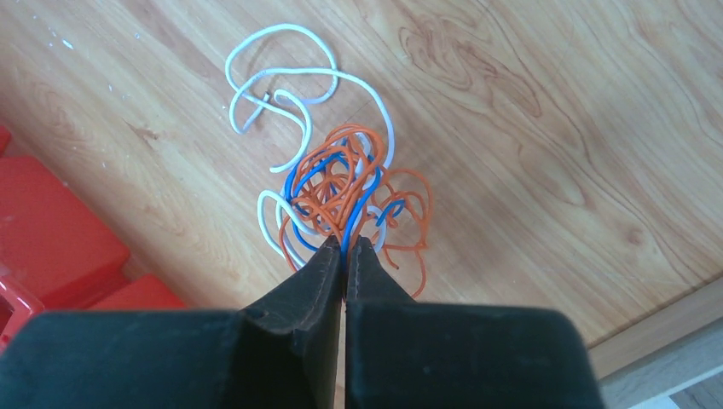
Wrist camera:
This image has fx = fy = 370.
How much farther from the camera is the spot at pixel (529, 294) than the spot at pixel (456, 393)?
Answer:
About 17.9 cm.
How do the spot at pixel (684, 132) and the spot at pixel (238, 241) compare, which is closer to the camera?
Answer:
The spot at pixel (684, 132).
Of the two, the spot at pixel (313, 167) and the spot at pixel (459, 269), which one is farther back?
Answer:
The spot at pixel (459, 269).
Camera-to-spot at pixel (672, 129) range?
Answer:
About 17.1 cm.
